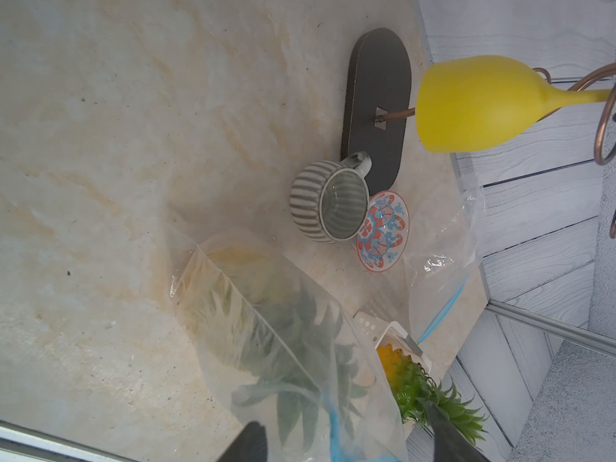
- the striped mug at (341,181) width (real): 4.2 inches
- the pineapple at (414,387) vs the striped mug at (341,181) nearer camera: the striped mug
- true distance the pineapple at (414,387) to the striped mug at (341,181): 13.4 inches
